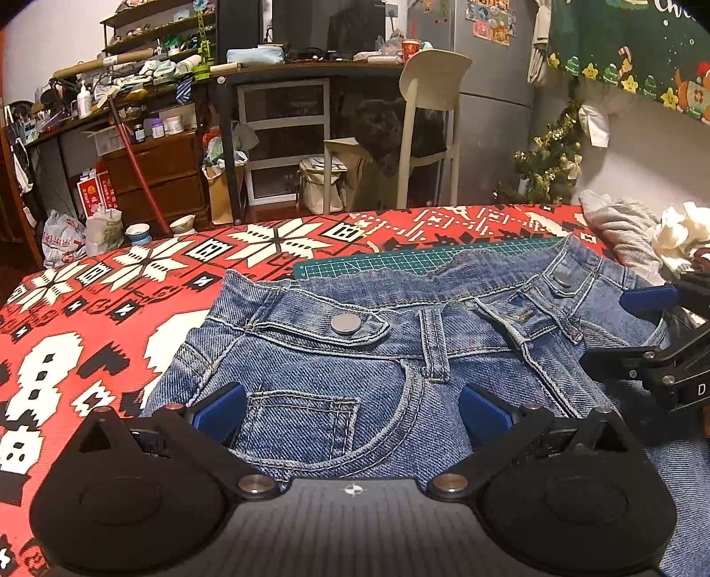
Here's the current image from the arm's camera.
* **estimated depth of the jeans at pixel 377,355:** 0.167m
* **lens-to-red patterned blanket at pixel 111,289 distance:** 0.232m
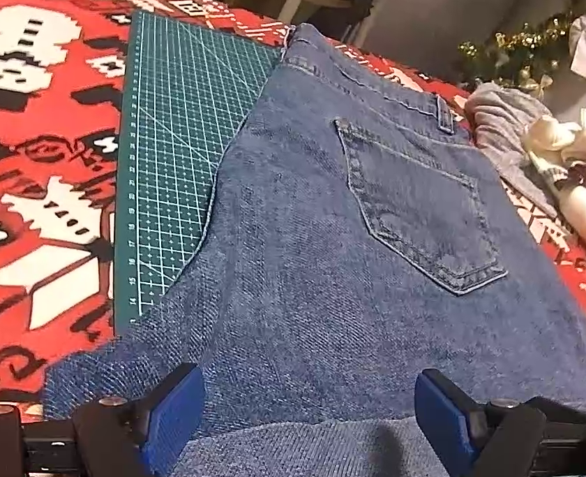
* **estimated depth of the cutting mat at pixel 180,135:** 0.285m
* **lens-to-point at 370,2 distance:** 1.175m
